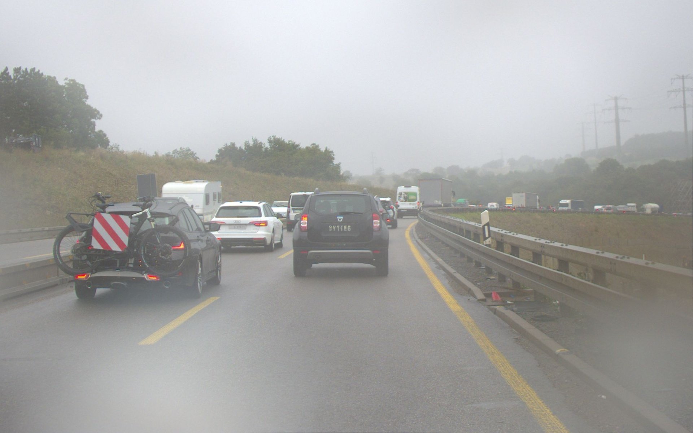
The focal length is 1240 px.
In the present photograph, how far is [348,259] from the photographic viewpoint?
884 inches

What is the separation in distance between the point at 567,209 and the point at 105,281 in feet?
25.5

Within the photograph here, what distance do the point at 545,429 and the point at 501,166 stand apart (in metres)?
12.2

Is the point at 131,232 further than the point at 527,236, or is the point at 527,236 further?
the point at 527,236

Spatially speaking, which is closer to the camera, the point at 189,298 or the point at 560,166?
the point at 189,298

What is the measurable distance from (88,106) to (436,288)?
6815 mm

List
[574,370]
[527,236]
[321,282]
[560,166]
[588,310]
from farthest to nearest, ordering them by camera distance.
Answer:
1. [321,282]
2. [560,166]
3. [527,236]
4. [588,310]
5. [574,370]

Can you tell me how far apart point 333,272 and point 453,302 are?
15.4 feet

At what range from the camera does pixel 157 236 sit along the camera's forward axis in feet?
54.2

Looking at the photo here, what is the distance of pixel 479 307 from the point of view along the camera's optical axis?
17829mm

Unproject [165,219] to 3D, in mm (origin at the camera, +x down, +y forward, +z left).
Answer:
(100, 16550, 2385)

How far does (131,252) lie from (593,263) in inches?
258

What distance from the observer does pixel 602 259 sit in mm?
12347

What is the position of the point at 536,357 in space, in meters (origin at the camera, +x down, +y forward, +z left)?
(1.34, 11.53, -1.79)

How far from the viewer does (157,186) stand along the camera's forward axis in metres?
16.5

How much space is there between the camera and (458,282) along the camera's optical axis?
21.7 m

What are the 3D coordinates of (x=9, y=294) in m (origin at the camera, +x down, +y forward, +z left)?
(1.08, 16.18, 4.38)

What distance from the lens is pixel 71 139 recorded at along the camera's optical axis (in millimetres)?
16289

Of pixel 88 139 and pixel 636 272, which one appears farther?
pixel 88 139

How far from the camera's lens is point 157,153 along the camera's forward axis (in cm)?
1651

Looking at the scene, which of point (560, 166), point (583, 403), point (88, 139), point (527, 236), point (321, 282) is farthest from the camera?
point (321, 282)

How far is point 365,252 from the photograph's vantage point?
73.5ft

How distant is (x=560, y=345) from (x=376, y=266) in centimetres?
1089
